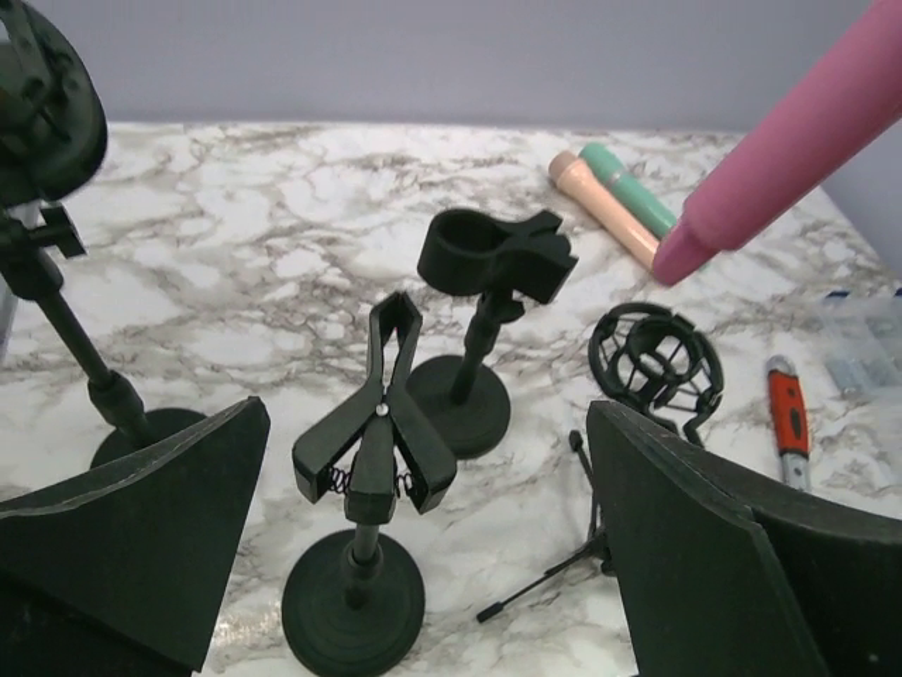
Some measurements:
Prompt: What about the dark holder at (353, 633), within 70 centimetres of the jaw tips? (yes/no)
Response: Yes

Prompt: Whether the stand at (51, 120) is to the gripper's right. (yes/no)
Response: No

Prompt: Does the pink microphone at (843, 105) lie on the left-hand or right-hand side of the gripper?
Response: It's right for the pink microphone at (843, 105).

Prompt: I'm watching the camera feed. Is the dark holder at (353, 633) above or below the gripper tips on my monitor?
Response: The dark holder at (353, 633) appears below the gripper tips in the frame.

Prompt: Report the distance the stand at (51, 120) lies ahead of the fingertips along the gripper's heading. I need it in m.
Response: 0.144 metres or so.

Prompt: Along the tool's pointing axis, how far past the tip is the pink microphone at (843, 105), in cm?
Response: 9.0 centimetres in the pointing direction.

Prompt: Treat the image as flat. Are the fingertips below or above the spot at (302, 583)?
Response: The fingertips appear above the spot at (302, 583) in the image.

